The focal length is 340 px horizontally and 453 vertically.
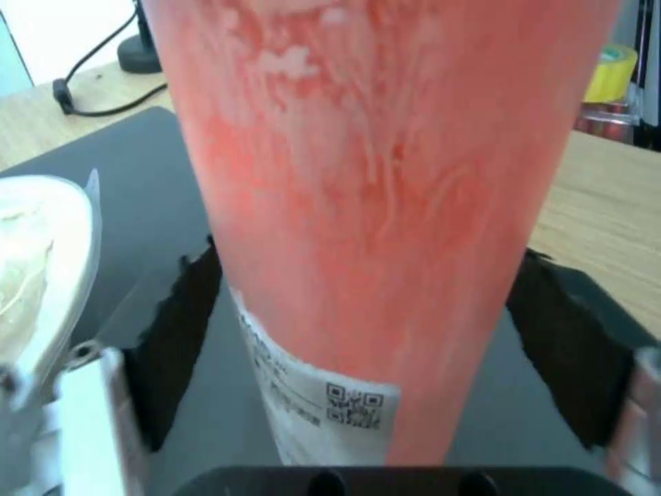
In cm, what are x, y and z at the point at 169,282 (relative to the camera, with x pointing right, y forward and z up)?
(-4.5, 9.2, -0.8)

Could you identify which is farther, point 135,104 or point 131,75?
point 131,75

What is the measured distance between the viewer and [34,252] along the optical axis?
215mm

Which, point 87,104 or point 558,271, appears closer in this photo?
point 558,271

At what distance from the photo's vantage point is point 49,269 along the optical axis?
210 mm

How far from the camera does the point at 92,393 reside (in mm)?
66

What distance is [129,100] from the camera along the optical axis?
51.2 cm

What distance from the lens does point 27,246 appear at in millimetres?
216

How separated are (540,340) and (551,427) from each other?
0.110m

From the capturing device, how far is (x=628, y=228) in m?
0.282

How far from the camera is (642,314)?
22.6 centimetres

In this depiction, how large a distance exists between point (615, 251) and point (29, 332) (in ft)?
1.362

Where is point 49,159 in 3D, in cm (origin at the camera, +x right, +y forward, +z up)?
(-33.7, 39.7, 7.8)

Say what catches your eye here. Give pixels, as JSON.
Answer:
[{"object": "pink drink cup", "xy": [385, 207]}]

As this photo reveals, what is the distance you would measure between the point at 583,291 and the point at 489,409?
4.52 inches

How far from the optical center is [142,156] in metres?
0.394

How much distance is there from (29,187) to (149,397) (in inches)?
8.69

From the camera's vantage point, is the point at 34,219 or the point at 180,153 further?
the point at 180,153
